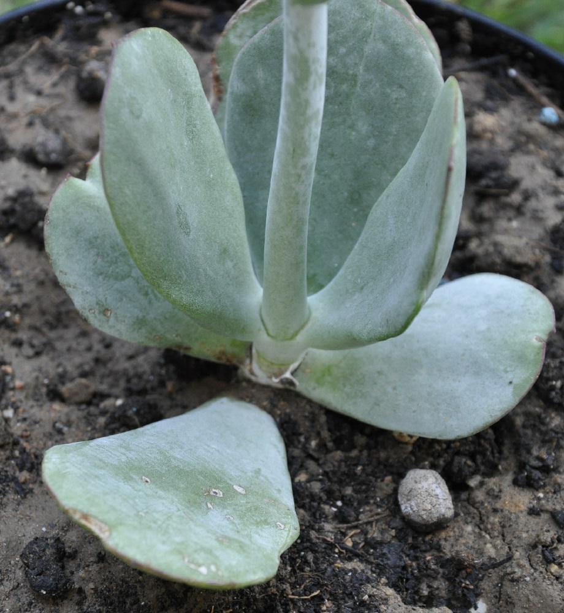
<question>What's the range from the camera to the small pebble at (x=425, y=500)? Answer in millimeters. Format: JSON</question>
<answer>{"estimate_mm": 288}</answer>
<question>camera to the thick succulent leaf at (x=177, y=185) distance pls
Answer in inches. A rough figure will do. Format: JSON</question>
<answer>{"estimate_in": 10}</answer>
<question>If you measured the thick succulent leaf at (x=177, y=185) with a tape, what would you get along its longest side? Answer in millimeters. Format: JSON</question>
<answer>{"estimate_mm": 77}</answer>
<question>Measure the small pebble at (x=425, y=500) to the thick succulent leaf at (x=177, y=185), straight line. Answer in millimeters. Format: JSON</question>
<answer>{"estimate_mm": 112}</answer>
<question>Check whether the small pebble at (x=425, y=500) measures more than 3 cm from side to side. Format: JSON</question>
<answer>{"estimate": false}</answer>
